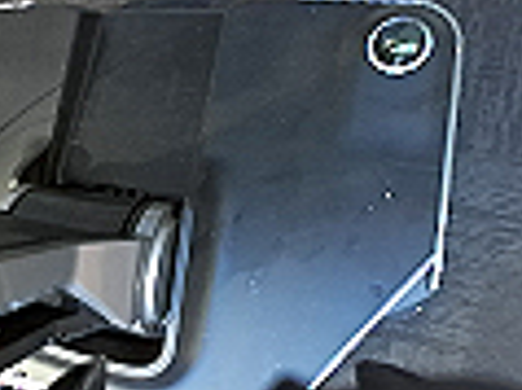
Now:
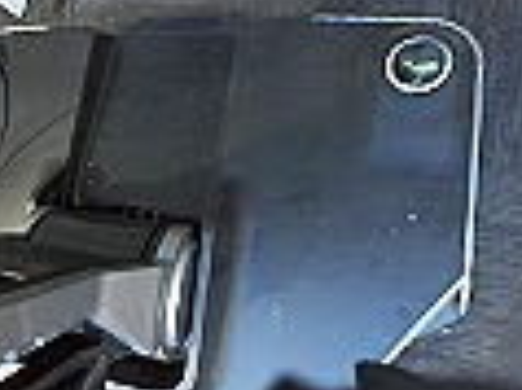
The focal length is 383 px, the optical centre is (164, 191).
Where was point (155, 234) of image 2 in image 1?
[135, 211]
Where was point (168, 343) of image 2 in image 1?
[146, 317]
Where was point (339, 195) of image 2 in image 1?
[319, 174]
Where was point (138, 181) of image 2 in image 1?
[122, 161]
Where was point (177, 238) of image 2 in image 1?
[156, 216]
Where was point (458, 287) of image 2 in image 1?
[429, 265]
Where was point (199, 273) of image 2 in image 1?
[178, 251]
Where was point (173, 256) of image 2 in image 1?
[151, 233]
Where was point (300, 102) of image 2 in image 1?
[283, 82]
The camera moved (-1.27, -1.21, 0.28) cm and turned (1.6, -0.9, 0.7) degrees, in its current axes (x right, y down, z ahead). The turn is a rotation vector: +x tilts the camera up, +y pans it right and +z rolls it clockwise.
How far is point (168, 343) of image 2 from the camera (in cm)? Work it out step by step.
Same point in image 1: (146, 317)
Lens distortion: small
Without the rotation = (146, 317) rotated by (-1.6, 0.9, -0.7) degrees = (154, 329)
Disparity in x = 154 − 168 = -14 px
Pixels from centre = 154 − 164 = -10 px
Depth = (focal length × move right − pixels from centre × move ahead) / disparity = (383 × (-1.27) − (-10) × 0.28) / (-14) = (-486.41 − (-2.8)) / (-14) = -483.61 / (-14) = 34.5 cm
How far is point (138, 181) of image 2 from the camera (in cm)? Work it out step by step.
Same point in image 1: (122, 161)
Lens distortion: small
Without the rotation = (122, 161) rotated by (-1.6, 0.9, -0.7) degrees = (128, 172)
Disparity in x = 128 − 138 = -10 px
Pixels from centre = 128 − 164 = -36 px
Depth = (focal length × move right − pixels from centre × move ahead) / disparity = (383 × (-1.27) − (-36) × 0.28) / (-10) = (-486.41 − (-10.08)) / (-10) = -476.33 / (-10) = 47.6 cm
